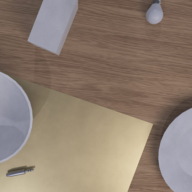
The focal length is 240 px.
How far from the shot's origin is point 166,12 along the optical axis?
14.55 inches

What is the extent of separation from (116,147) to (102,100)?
80mm

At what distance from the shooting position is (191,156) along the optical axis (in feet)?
1.289

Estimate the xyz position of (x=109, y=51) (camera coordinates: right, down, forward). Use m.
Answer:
(0.020, -0.069, 0.369)

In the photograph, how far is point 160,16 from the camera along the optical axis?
0.347 meters

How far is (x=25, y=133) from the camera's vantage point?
339 millimetres

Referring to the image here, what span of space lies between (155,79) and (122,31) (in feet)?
0.297

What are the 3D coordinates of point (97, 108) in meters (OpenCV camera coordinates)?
(0.002, 0.020, 0.377)

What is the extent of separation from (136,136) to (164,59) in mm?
130

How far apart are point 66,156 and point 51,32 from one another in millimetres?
194

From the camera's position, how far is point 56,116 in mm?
373

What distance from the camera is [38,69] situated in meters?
0.364

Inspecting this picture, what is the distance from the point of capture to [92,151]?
0.383m

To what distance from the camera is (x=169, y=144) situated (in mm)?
379

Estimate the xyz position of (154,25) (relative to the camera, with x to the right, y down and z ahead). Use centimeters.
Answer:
(9.0, -10.9, 37.0)

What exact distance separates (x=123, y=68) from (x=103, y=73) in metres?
0.032

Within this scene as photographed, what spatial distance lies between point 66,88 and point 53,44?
8.4cm

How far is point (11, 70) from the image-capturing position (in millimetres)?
361
